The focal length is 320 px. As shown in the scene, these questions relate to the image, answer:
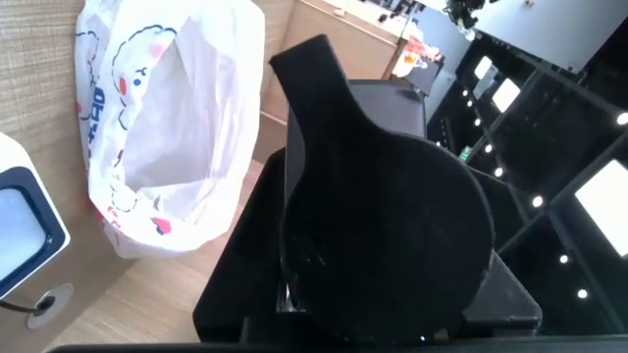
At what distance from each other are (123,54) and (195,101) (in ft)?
0.609

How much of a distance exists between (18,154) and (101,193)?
0.350 feet

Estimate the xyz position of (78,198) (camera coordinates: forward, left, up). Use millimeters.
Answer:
(346, 255, -26)

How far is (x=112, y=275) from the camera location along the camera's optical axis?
49.0cm

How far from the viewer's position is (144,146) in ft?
1.338

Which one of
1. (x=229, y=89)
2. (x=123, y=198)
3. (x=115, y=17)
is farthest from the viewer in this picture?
(x=229, y=89)

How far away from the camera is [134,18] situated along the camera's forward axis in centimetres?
25.8

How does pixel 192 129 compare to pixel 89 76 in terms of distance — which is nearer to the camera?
pixel 89 76

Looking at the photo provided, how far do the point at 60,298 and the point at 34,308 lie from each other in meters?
0.039

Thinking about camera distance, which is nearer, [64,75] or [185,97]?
[64,75]

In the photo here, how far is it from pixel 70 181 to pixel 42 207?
0.114 m

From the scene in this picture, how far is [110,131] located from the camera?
0.275 m

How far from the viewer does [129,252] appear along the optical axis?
419 millimetres

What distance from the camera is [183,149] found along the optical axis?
480 mm

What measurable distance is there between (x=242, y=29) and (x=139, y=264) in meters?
0.423

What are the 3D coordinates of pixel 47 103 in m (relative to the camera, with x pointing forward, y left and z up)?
(0.258, 0.216, 0.058)

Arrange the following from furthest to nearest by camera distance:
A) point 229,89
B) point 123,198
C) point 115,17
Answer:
point 229,89, point 123,198, point 115,17

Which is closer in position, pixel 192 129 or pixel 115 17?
pixel 115 17

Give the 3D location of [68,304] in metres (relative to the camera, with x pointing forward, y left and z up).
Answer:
(0.416, 0.322, -0.171)

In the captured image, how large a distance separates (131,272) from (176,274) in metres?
0.068

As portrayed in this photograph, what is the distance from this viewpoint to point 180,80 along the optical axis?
416mm

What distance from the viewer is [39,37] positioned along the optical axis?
0.228 meters

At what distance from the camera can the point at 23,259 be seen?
0.223 metres
